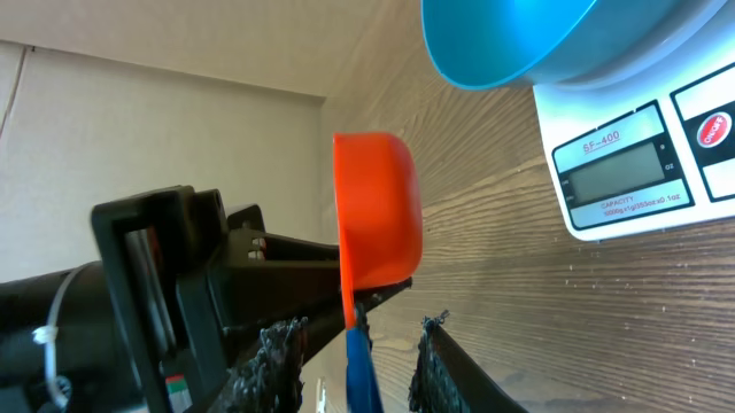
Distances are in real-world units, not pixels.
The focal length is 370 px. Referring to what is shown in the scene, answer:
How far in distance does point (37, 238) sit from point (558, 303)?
2.789 ft

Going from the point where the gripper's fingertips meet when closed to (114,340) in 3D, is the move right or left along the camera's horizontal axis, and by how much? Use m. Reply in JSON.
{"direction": "left", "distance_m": 0.076}

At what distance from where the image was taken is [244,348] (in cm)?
12.1

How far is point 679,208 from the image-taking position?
0.181 metres

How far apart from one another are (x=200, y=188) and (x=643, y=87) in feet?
2.570

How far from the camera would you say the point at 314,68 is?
76.2cm

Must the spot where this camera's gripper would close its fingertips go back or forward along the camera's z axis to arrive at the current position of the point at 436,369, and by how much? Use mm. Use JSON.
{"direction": "back", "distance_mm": 20}

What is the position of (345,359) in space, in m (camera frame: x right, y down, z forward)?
(-0.036, 0.289, 0.694)

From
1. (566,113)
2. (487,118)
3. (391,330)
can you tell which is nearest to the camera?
(566,113)

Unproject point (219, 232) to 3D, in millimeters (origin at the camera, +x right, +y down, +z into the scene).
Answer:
(-59, 11, 153)

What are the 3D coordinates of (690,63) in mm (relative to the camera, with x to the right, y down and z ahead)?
(152, -66, 172)

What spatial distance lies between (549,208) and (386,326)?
0.326 metres

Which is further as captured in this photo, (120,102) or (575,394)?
(120,102)

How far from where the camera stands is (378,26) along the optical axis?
601 millimetres

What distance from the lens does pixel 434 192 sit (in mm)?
423

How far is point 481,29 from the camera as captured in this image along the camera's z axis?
25.0 cm

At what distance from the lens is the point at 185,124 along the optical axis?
0.800 meters

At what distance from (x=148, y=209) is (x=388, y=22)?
1.763ft

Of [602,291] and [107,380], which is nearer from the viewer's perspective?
[107,380]

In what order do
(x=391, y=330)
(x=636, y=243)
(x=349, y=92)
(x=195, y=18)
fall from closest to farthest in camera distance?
(x=636, y=243) < (x=391, y=330) < (x=195, y=18) < (x=349, y=92)

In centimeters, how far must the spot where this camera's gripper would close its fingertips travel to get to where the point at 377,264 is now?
3.2

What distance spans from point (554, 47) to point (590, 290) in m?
0.167

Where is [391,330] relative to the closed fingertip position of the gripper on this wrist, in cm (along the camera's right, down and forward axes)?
(3.7, 14.1, 42.3)

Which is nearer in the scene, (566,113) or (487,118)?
(566,113)

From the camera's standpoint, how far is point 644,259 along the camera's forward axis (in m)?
0.210

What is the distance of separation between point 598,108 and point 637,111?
0.89 inches

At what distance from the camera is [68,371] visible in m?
0.110
